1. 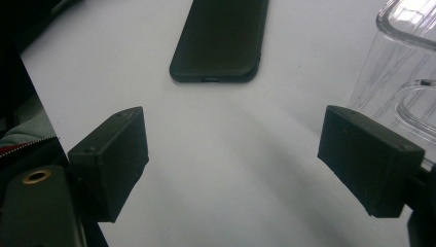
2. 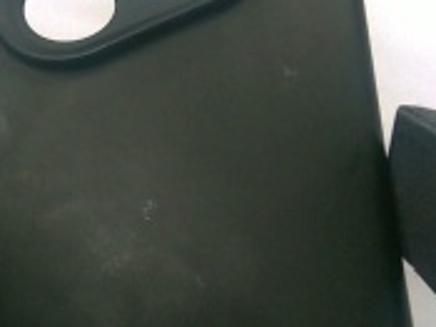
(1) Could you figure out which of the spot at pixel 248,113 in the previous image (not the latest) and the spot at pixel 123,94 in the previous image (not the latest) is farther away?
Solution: spot at pixel 123,94 in the previous image (not the latest)
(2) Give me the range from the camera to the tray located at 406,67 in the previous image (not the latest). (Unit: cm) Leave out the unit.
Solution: 14.4
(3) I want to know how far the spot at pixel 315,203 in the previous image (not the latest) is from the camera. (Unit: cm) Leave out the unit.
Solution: 12.7
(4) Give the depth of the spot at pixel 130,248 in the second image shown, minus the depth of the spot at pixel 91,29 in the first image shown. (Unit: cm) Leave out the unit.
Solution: -20.5
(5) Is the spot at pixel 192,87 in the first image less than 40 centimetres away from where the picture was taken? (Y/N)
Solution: Y.
